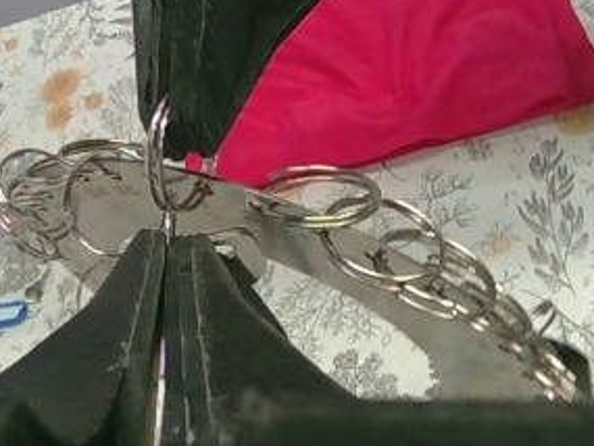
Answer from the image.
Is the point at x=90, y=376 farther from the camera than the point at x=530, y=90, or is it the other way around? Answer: the point at x=530, y=90
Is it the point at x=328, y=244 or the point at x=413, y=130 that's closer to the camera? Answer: the point at x=328, y=244
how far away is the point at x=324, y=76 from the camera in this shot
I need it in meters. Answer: 0.634 m
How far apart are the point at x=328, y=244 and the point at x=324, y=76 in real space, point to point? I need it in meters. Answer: 0.479 m
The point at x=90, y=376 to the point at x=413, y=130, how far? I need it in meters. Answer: 0.518 m
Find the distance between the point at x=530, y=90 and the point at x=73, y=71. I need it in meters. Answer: 0.436 m
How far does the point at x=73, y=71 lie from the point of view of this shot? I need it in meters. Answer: 0.777 m
